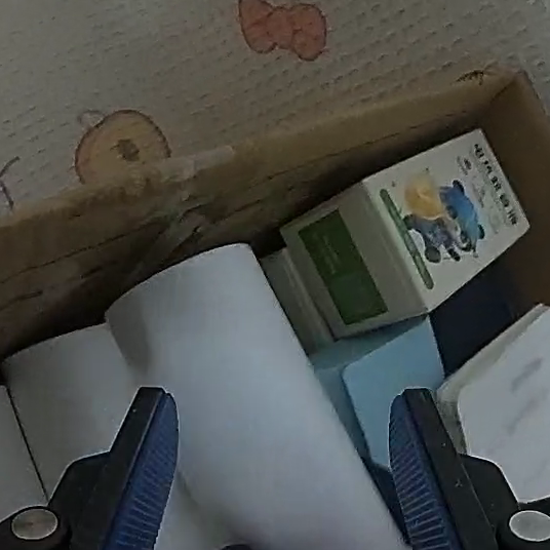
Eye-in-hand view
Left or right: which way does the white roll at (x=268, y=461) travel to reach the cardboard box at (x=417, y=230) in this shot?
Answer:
right
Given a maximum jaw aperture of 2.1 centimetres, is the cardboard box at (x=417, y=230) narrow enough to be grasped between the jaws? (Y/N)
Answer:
N
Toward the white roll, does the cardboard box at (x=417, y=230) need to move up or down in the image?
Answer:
down
